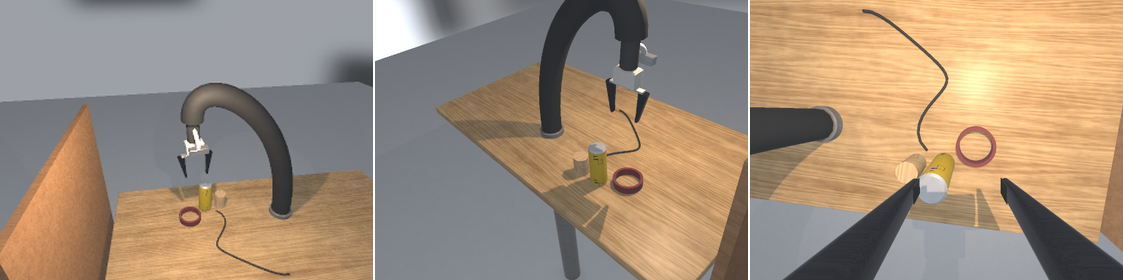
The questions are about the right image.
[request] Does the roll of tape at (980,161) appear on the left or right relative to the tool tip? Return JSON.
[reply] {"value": "right"}
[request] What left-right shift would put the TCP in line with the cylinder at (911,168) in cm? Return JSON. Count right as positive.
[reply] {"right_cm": -10.1}
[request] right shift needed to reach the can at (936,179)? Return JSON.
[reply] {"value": false}
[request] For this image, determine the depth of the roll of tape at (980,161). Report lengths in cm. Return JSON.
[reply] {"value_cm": 35.2}
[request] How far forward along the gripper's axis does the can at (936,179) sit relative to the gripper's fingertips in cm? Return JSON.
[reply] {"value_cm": 9.8}
